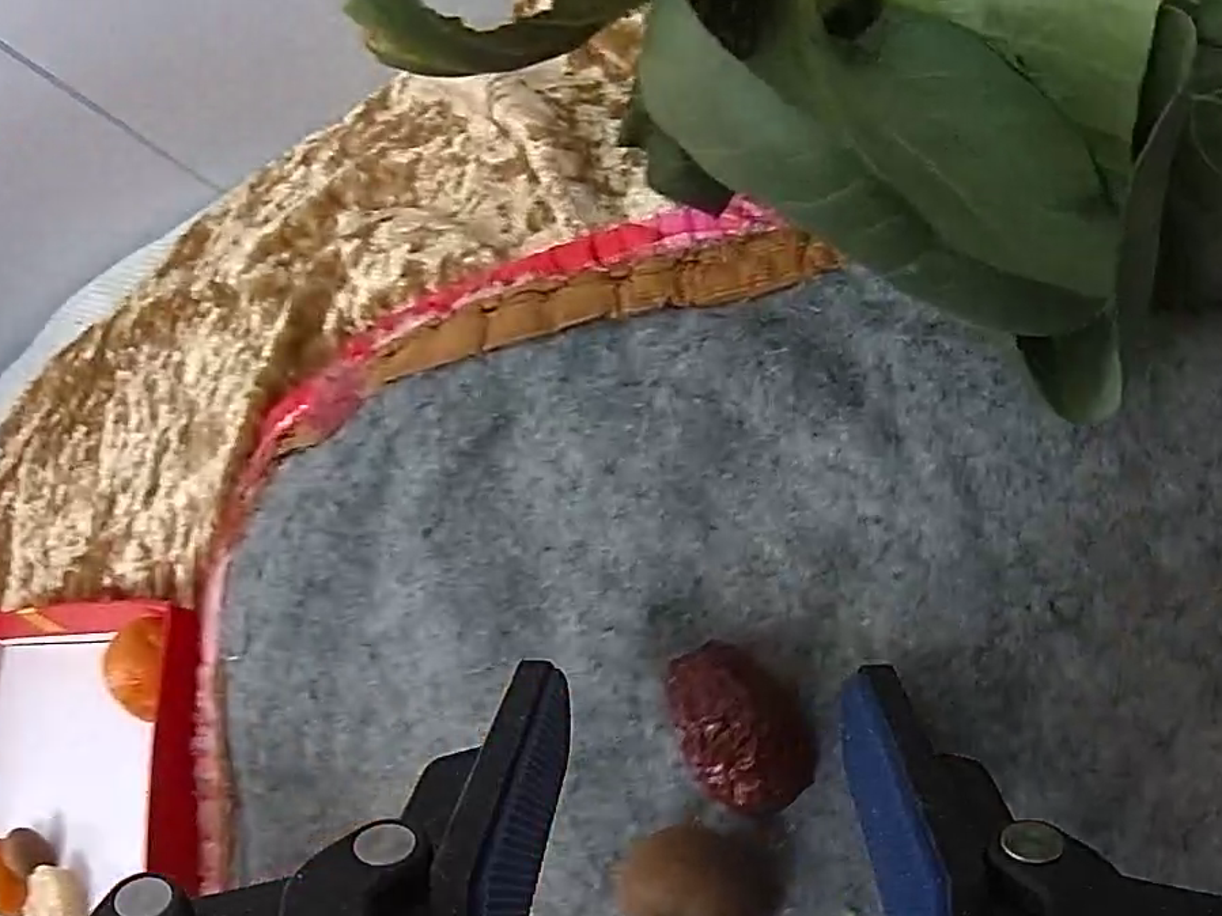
Not the length, the width: how wide is the red date?
=> 22 millimeters.
depth of the brown fruit
=> 120 millimeters.
Work out which of the grey mat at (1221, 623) and the red date is closer to the camera.
=> The grey mat.
